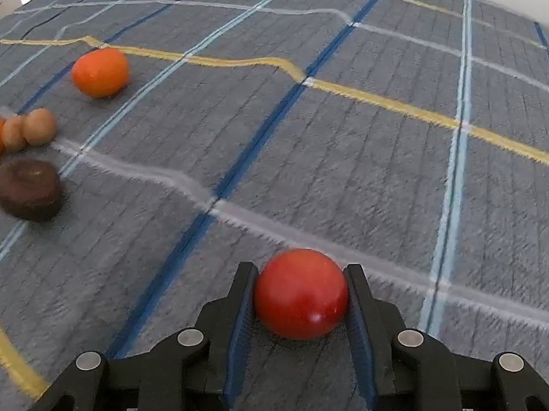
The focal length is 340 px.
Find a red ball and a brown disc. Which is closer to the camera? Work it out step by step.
Red ball: at (301, 295), depth: about 9.8 cm
Brown disc: at (26, 185), depth: about 13.1 cm
Depths: 9.8 < 13.1
Answer: red ball
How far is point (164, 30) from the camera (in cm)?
27.8
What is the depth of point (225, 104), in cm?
20.0
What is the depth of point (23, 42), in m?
0.309
